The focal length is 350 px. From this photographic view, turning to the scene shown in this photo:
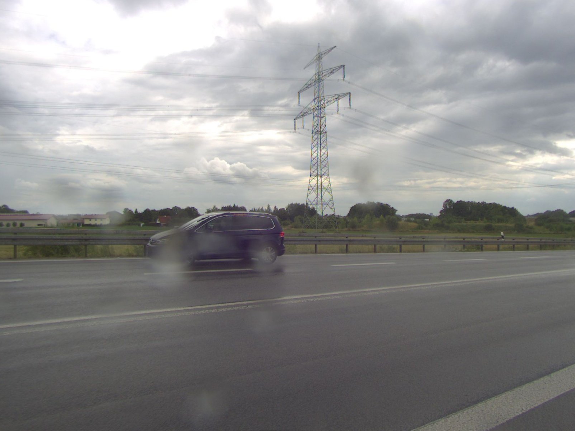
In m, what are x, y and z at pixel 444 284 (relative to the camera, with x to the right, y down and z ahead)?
(3.64, 1.54, 8.40)

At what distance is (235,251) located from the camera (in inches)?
429

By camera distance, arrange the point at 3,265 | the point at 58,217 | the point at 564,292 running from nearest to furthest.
1. the point at 564,292
2. the point at 3,265
3. the point at 58,217

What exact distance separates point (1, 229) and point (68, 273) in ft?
16.5

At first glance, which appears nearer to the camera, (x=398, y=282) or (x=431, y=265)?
(x=398, y=282)

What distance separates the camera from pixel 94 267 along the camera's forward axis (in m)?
9.00

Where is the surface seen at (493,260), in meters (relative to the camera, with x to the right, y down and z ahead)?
(8.04, 1.69, 14.18)

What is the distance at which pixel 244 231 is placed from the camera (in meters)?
11.1

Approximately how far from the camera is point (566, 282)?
911 centimetres

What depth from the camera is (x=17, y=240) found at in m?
10.8

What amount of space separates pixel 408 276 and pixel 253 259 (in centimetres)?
477

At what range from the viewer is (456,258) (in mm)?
14306

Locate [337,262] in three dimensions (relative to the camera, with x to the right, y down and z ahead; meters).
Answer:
(1.64, 1.51, 11.81)

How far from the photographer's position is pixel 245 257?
40.8 ft

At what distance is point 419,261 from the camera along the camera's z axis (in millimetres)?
12940

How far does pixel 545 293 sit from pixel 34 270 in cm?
1141

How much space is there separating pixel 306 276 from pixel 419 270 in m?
3.82

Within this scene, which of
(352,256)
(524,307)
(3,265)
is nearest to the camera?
(524,307)

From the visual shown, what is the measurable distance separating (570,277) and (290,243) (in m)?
7.99

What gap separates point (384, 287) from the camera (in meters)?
7.55

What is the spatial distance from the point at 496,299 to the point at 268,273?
5022mm

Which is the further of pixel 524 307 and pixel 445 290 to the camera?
pixel 445 290

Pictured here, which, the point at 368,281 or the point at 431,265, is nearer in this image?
the point at 368,281
